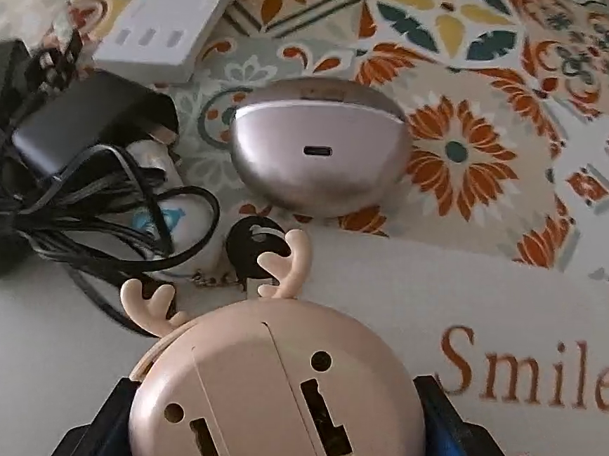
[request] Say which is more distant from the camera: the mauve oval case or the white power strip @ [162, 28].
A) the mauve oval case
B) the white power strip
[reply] B
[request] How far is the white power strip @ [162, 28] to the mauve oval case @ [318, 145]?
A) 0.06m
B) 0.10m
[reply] B
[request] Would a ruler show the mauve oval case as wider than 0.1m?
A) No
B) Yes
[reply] A
